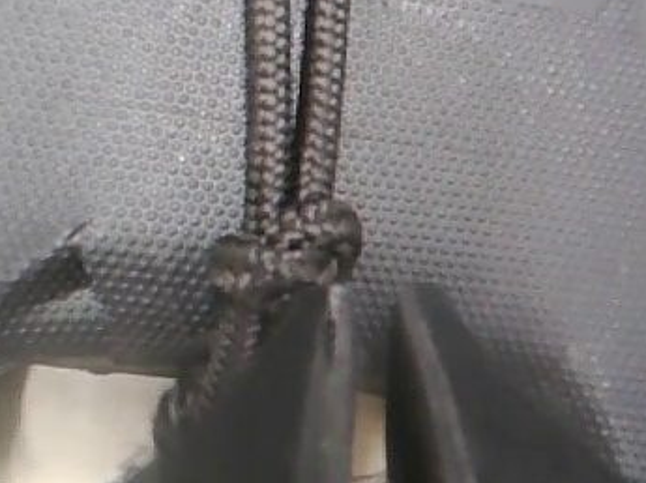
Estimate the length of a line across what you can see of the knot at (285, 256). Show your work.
Actual span ≈ 2.2 cm
Edges: (214, 284), (359, 227)
Span in the image = √((359 - 214)² + (284 - 227)²) = 156 px
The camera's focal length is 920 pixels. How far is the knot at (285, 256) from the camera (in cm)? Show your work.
Depth = focal length × actual span / span in the image = 920 × 2.2 / 156 = 13.0 cm
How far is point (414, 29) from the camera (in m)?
0.144
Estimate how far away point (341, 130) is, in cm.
13.8
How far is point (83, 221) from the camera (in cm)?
12.9
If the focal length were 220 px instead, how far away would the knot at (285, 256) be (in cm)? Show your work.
Depth = focal length × actual span / span in the image = 220 × 2.2 / 156 = 3.1 cm
